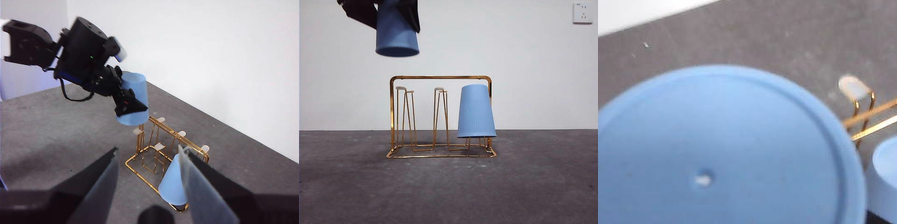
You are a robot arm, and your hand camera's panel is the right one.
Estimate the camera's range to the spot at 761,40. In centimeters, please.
59.5 centimeters

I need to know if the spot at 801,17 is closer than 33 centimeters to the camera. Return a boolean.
false

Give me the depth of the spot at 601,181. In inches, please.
2.6 inches

